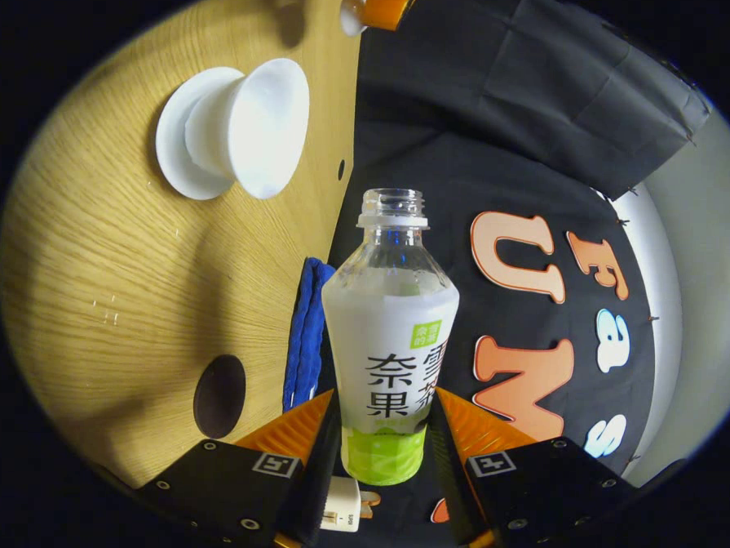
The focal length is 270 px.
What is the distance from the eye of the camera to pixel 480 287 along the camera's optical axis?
52.4 cm

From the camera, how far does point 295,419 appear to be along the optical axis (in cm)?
9.7

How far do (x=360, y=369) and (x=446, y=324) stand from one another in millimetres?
37

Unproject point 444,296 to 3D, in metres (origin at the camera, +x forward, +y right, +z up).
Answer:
(0.085, 0.027, -0.009)

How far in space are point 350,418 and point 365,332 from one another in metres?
0.057

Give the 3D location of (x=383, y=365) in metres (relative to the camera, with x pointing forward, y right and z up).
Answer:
(0.086, 0.006, -0.037)

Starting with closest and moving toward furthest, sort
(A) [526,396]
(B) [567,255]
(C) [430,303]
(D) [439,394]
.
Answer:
(C) [430,303] → (D) [439,394] → (A) [526,396] → (B) [567,255]

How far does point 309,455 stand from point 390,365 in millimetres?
50

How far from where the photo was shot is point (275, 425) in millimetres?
90

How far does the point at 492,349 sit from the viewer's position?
460mm

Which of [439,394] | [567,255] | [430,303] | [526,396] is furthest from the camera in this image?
[567,255]

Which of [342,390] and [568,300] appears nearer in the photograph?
[342,390]

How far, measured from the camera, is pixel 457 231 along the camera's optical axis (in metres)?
0.584

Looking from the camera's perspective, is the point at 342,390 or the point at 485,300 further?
the point at 485,300

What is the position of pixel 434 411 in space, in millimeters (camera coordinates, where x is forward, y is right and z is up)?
(105, 32, -75)

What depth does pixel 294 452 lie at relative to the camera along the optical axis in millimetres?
72

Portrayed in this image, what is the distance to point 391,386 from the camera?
0.089 m

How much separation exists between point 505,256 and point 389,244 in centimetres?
57.5

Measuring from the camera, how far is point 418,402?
96 millimetres

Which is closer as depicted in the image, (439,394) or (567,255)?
(439,394)

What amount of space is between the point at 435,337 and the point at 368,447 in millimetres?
77

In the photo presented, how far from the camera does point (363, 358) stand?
0.087 meters

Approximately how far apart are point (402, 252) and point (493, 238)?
58.3 cm
